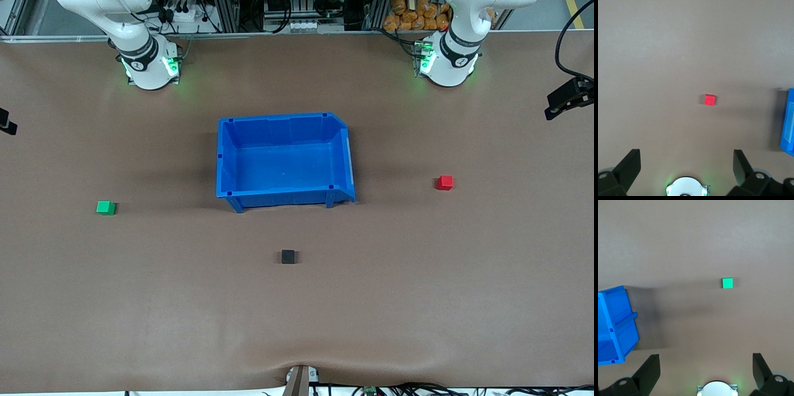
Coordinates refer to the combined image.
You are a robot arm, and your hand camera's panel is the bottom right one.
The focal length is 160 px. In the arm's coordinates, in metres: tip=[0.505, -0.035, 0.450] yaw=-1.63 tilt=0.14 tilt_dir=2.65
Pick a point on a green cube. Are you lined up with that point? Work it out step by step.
Green cube: at (726, 283)
Going straight down, the gripper lands at: (719, 285)
Offset right in the image: about 0.025 m
Offset up in the image: about 0.012 m
Image right, in the arm's axes = (cos(yaw), sin(yaw)) = (cos(-1.63), sin(-1.63)) = (-0.059, -0.998)
Image up, in the arm's axes = (-sin(yaw), cos(yaw)) = (0.998, -0.059)
Move = offset right * image right + offset up * image up = 0.025 * (-0.059, -0.998) + 0.012 * (0.998, -0.059) = (0.011, -0.026) m
Goal = tip + move = (0.505, -0.035) + (0.011, -0.026) = (0.516, -0.061) m
Distance to move = sqrt(0.011^2 + (-0.026)^2) = 0.028 m
Lined up (within 0.02 m)? 0.028 >= 0.02, so no
